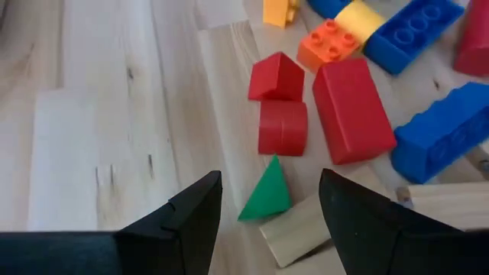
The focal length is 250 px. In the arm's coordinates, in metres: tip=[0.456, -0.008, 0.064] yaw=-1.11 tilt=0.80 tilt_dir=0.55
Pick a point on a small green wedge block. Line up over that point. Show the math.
Small green wedge block: pixel (267, 190)
Spot straight below the gripper: (269, 194)
Error right in the picture ≈ -0.001 m
Error up in the picture ≈ 0.002 m
Picture right, in the arm's axes = (cos(yaw), sin(yaw)) = (cos(-1.11), sin(-1.11)) = (0.445, -0.896)
Picture up, in the arm's axes = (-sin(yaw), cos(yaw)) = (0.896, 0.445)
Move = error right × picture right + error up × picture up = -0.001 × (0.445, -0.896) + 0.002 × (0.896, 0.445) = (0.001, 0.002) m
Goal = tip + move = (0.456, -0.008) + (0.001, 0.002) = (0.457, -0.006) m
Length of the move = √(0.001² + 0.002²) = 0.002 m
Lined up before moving (within 0.02 m)? 0.002 < 0.02, so yes
